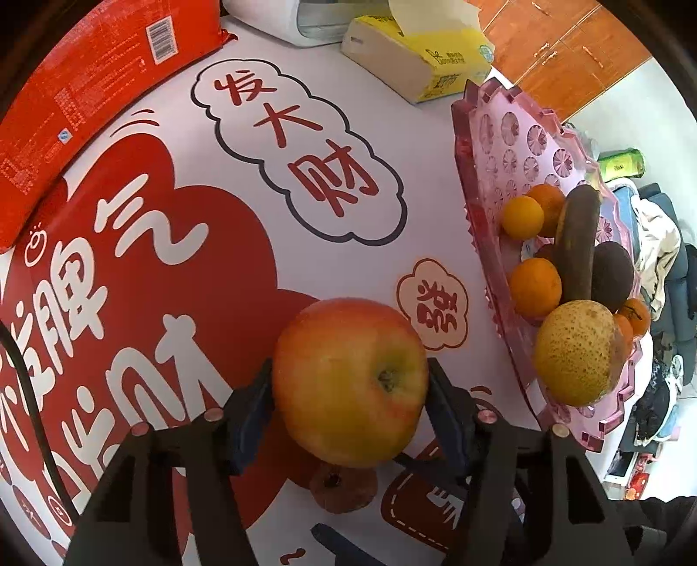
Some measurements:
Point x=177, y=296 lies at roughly 119 millimeters from the camera.
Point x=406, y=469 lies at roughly 133 millimeters from the camera.
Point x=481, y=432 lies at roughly 66 millimeters from the camera.
